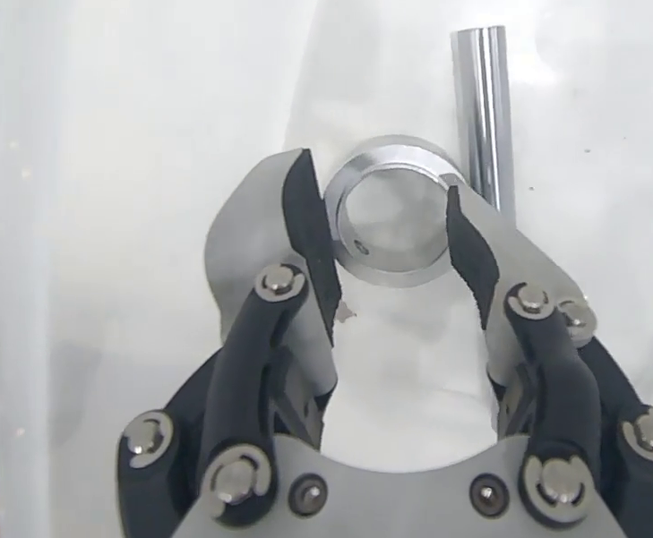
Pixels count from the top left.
How far back from the lens is the spot at pixel (224,446)? (in centimetres) Digits only.

7.5

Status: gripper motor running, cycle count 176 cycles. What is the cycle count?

176 cycles

Camera-to-spot at pixel (4,372) range? (in centimetres) Digits only.

19.7

depth from camera for the spot at pixel (399,408)
(in centimetres) Digits only.

18.2

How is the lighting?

The scene is brightly lit, with a pale, washed-out background.

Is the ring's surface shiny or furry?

Shiny

Can you tell how far the metal rod near (483,115) is from the camera? (in centimetres) Digits only.

12.4

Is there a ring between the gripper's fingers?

Yes, there is.

